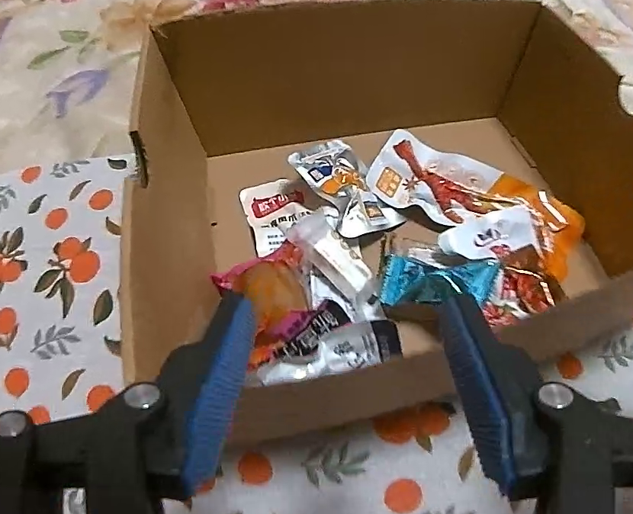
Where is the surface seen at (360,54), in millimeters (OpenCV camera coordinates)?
(31, -147, 318)

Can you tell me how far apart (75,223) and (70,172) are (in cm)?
5.9

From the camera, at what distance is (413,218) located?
0.335 meters

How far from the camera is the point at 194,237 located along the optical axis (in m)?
0.274

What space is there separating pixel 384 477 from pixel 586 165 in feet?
0.849

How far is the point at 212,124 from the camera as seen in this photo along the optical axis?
13.38 inches

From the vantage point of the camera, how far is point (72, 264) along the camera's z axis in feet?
1.017

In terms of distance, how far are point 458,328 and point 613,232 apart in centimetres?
26.0

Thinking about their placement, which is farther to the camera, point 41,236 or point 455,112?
point 455,112

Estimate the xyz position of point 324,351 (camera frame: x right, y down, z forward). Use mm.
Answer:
(4, 47, 231)

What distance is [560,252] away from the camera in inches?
12.23

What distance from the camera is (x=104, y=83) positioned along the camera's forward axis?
472 mm

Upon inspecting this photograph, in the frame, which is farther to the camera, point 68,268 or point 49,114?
point 49,114

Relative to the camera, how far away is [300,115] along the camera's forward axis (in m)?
0.352

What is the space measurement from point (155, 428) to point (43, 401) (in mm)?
238

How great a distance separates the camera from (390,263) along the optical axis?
0.286 metres

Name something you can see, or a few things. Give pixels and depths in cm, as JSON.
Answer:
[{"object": "open cardboard box", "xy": [172, 229], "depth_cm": 23.6}, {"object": "pink-ended packet", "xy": [271, 289], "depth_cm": 25.2}, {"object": "orange-print cloth", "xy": [34, 274], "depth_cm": 30.3}, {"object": "silver packet", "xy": [327, 167], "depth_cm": 32.7}, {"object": "shiny blue packet", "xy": [435, 278], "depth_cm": 25.7}, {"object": "white-and-orange chicken-feet packet", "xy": [453, 185], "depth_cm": 32.9}]

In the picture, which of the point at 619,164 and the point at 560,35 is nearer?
the point at 619,164
